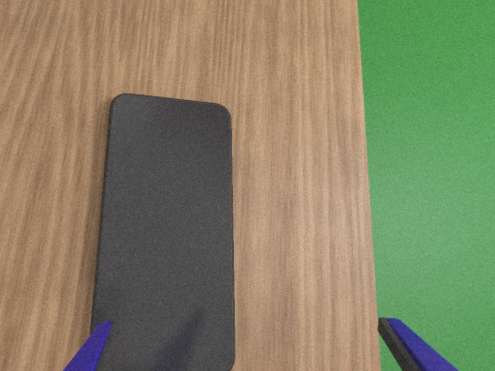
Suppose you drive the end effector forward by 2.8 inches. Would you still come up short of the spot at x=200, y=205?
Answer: yep
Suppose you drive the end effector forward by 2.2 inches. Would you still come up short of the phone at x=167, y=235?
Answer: yep
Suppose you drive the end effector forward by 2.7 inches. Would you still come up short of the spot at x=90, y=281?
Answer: yep
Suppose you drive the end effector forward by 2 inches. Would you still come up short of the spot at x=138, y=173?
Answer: yep
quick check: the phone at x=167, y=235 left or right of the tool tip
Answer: Pretty sure it's left.
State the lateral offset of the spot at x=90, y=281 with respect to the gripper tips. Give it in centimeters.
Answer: From here, 7.2 centimeters left.
